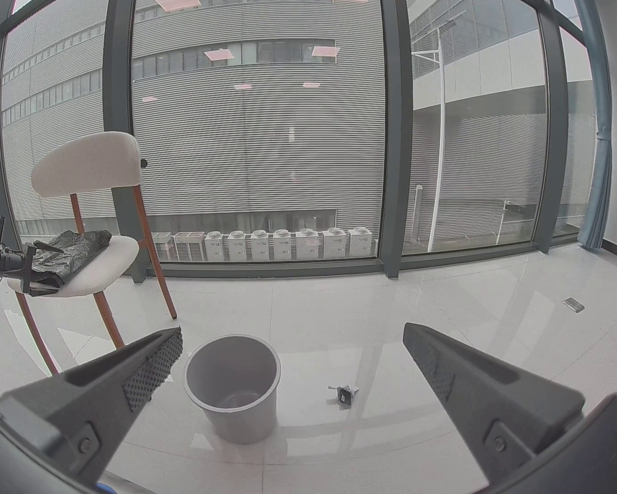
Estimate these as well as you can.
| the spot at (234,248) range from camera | 127.2 centimetres |
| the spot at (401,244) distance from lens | 118.8 centimetres |
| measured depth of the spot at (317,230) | 128.4 centimetres |
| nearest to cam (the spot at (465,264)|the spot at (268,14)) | the spot at (268,14) |
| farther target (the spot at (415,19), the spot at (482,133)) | the spot at (482,133) |
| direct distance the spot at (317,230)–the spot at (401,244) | 45.3 centimetres |
